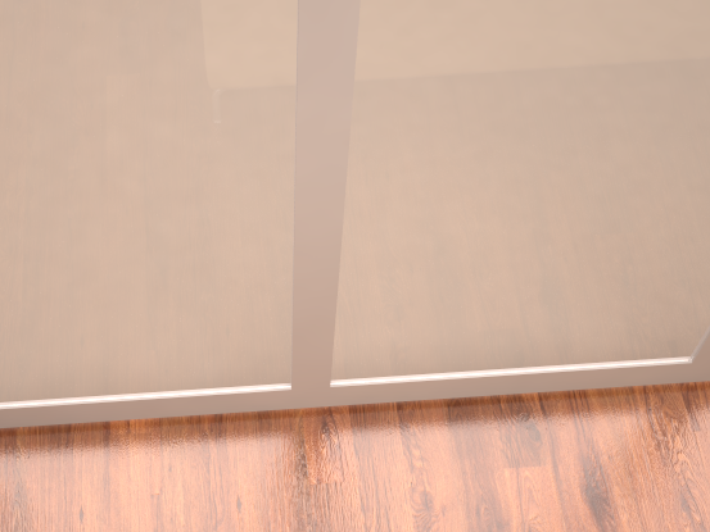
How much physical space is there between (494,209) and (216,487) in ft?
3.32

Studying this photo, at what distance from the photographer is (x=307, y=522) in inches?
109

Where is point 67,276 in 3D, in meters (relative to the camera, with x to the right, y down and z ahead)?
(-0.61, 0.02, 2.39)

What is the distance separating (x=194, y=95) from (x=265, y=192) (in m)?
0.29

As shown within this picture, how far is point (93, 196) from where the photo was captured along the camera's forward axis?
86.6 inches

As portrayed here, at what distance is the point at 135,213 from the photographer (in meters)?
2.26

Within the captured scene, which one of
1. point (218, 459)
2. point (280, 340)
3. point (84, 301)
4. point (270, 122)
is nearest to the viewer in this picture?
point (270, 122)

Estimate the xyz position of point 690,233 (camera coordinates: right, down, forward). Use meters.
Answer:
(0.71, -0.06, 2.53)

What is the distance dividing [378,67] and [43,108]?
584 millimetres

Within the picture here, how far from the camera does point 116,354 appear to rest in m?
2.65

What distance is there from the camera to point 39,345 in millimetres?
2582

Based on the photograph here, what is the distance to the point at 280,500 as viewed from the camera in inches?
110

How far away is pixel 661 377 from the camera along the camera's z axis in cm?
302

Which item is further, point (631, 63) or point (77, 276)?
point (77, 276)

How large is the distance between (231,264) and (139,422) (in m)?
0.70

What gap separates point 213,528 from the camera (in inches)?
108

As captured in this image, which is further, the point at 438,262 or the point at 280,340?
the point at 280,340

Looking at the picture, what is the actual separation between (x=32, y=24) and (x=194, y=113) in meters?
0.33

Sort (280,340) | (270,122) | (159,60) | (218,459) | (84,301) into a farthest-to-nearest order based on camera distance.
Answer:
1. (218,459)
2. (280,340)
3. (84,301)
4. (270,122)
5. (159,60)

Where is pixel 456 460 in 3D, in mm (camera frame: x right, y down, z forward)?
(261, 497, 2901)

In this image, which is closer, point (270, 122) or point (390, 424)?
point (270, 122)

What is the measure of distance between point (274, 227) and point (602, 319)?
89cm

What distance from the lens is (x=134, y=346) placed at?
2.63 m
